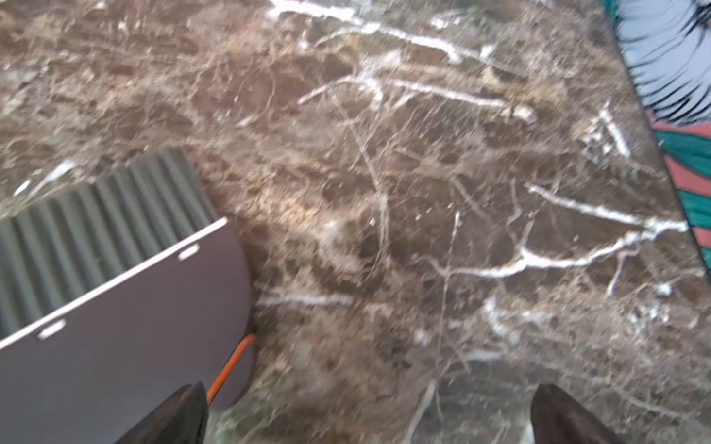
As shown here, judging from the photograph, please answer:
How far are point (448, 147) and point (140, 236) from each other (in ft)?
0.60

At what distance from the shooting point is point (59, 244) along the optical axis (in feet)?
0.53

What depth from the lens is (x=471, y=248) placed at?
0.617 ft

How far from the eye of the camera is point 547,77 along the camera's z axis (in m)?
0.24

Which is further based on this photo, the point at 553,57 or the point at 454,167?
the point at 553,57

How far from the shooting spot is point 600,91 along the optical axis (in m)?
0.25

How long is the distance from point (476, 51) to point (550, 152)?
9.1 cm

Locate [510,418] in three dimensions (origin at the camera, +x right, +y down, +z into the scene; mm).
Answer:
(77, 90, 160)

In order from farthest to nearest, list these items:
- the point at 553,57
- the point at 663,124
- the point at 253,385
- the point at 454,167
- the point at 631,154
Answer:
the point at 663,124
the point at 553,57
the point at 631,154
the point at 454,167
the point at 253,385

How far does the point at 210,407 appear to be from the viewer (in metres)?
0.15

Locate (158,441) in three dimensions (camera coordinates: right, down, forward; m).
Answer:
(-0.044, 0.046, 0.076)

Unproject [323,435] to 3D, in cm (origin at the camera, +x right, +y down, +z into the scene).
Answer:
(-1.4, 8.9, 14.8)

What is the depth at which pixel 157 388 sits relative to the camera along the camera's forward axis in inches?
5.79

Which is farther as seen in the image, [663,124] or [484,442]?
[663,124]

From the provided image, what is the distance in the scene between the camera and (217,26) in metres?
0.22

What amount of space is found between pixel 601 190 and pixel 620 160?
33mm

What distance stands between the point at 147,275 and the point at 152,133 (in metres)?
0.08

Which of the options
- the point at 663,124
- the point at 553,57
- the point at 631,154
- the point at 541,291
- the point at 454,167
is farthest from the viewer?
the point at 663,124

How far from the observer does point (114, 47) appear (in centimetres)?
20.5

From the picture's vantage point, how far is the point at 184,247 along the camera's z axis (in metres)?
0.16

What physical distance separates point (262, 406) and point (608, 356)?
0.600 feet

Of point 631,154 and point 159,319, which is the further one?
point 631,154

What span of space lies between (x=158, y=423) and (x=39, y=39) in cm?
23.8
